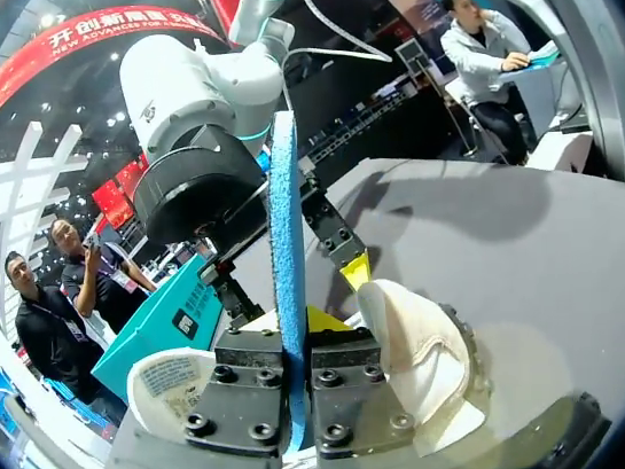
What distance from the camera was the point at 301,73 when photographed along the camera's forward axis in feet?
7.398

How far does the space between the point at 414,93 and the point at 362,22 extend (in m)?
1.300

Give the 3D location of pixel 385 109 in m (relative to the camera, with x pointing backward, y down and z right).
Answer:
(-2.209, -1.290, 0.774)

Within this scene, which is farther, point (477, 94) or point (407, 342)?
point (477, 94)

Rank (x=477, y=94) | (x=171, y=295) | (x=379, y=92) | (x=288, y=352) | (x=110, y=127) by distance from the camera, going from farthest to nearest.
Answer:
1. (x=110, y=127)
2. (x=379, y=92)
3. (x=477, y=94)
4. (x=171, y=295)
5. (x=288, y=352)

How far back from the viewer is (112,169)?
4291 mm

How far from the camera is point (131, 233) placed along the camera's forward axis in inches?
190.95

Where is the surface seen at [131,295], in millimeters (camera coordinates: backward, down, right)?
(-1049, 359, -1004)

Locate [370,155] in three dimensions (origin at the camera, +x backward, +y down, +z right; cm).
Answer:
(-231.6, -79.4, 59.5)

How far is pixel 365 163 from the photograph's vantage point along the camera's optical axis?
0.838 meters

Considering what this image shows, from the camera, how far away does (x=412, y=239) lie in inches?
12.40

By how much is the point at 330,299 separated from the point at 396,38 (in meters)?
2.634

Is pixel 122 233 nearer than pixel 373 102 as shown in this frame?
No

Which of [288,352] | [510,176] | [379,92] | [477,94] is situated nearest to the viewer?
[288,352]

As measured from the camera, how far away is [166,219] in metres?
0.121

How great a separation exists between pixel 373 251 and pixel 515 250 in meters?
0.212

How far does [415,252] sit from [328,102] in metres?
2.338

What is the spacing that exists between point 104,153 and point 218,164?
6.551 meters

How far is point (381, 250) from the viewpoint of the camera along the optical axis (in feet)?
1.135

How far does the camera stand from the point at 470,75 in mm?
878

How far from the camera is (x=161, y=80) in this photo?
0.165m

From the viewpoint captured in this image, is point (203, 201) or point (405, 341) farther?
point (203, 201)

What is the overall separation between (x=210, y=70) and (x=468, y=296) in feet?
1.200
